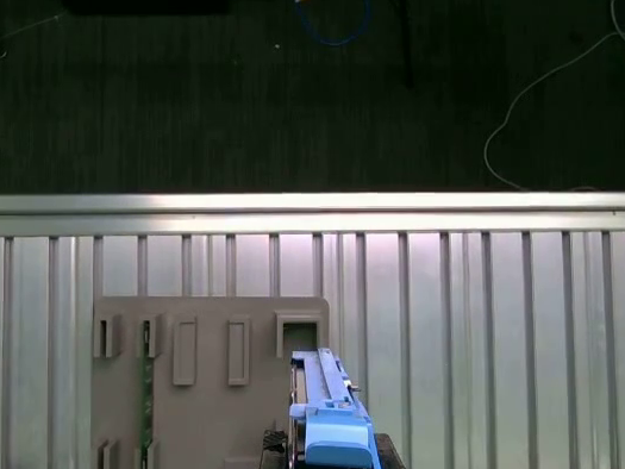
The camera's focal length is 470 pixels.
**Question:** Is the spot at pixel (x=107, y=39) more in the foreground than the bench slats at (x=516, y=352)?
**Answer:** no

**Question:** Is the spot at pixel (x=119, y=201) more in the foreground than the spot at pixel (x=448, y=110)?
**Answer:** yes

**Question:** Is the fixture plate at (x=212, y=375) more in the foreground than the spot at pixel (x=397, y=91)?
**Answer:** yes

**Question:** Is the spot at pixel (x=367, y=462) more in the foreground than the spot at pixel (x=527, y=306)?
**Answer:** yes

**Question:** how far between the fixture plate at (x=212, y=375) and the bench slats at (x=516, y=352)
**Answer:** 282 mm

